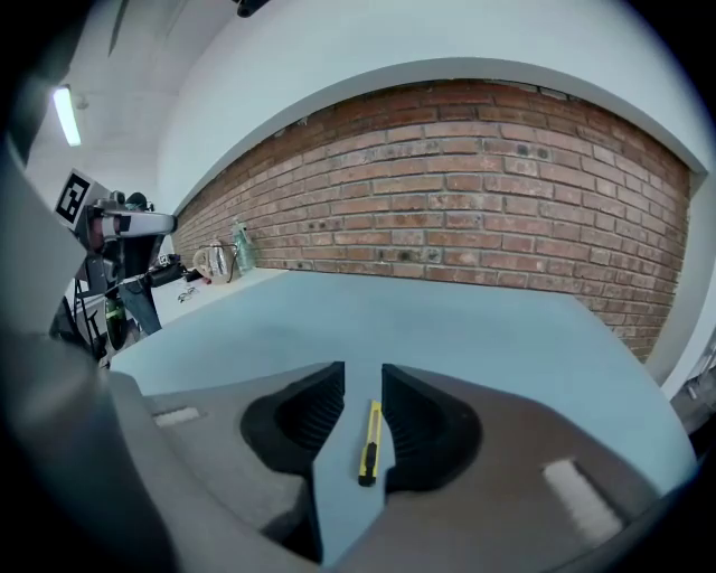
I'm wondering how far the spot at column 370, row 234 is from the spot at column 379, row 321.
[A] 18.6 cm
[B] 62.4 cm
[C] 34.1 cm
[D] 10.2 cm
[C] 34.1 cm
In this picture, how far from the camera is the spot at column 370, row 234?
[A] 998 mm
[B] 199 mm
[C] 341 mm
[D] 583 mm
[D] 583 mm
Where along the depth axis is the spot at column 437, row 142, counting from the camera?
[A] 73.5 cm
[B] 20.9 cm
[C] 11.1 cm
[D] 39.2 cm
[D] 39.2 cm
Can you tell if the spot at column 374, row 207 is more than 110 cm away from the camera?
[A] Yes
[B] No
[B] No
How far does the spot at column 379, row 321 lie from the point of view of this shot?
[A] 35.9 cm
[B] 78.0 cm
[A] 35.9 cm
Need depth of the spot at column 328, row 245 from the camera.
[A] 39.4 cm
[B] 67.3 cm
[B] 67.3 cm
